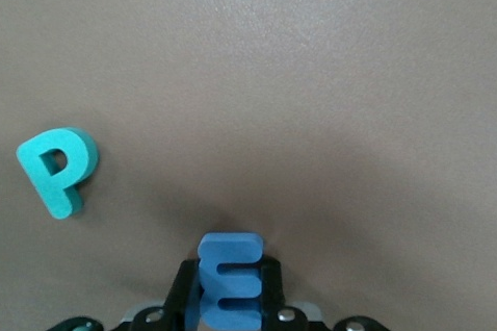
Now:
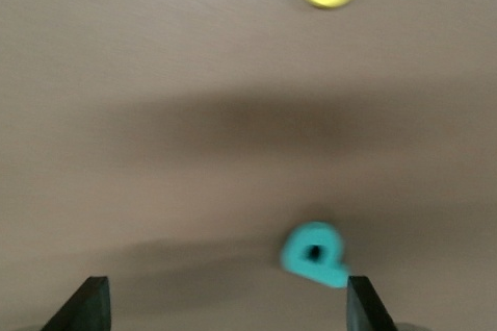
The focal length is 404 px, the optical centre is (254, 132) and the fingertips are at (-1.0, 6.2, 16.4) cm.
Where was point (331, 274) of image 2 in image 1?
[58, 196]
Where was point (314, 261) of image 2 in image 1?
[47, 166]
